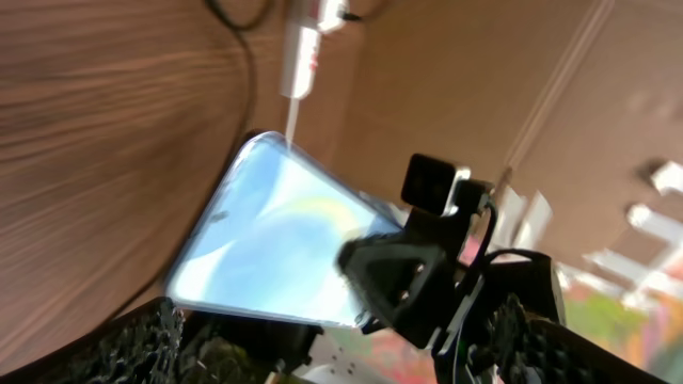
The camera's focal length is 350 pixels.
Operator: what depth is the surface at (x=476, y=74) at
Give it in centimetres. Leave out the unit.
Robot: 76.7
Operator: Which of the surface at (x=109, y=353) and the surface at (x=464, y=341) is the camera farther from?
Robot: surface at (x=464, y=341)
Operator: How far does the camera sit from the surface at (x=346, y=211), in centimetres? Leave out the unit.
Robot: 17.6
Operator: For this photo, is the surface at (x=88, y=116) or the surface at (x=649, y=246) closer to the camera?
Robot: surface at (x=88, y=116)
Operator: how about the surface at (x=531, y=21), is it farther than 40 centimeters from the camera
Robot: yes
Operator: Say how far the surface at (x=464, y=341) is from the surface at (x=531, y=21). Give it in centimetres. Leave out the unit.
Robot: 67.2
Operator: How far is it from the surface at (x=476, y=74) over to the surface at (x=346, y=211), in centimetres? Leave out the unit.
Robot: 71.5
